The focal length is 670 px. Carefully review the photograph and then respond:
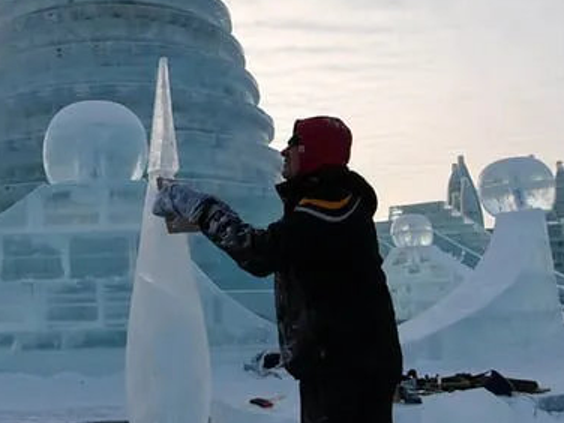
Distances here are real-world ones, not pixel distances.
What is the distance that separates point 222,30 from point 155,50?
1.87 meters

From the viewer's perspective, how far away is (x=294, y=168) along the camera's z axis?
2.43 meters

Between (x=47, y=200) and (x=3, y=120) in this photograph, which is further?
(x=3, y=120)

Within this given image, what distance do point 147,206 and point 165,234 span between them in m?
0.17

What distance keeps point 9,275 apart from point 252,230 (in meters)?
5.09

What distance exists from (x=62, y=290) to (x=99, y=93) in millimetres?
4736

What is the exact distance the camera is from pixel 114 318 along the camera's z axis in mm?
6809

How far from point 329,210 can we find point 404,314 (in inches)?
446

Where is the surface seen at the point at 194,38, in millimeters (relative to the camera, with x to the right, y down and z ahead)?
(-1602, -3142, 12011)

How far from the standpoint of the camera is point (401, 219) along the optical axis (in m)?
14.3

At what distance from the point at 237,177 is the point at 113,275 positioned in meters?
4.47

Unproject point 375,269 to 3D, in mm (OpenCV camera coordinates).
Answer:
(287, 186, 2370)

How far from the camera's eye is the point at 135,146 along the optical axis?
733 centimetres

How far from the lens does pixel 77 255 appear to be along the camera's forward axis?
6.77 meters

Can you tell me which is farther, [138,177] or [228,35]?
[228,35]

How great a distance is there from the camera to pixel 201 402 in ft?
8.11

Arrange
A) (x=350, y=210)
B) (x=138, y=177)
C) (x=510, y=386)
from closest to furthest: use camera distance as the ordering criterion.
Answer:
(x=350, y=210) → (x=510, y=386) → (x=138, y=177)

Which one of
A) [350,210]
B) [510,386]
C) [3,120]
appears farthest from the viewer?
[3,120]

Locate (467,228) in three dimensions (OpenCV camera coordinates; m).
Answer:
(5.26, 0.45, 21.97)

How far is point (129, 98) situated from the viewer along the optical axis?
1057 cm

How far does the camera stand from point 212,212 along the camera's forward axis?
2.30 metres

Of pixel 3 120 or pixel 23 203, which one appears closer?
pixel 23 203

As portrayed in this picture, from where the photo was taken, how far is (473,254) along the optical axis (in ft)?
65.8
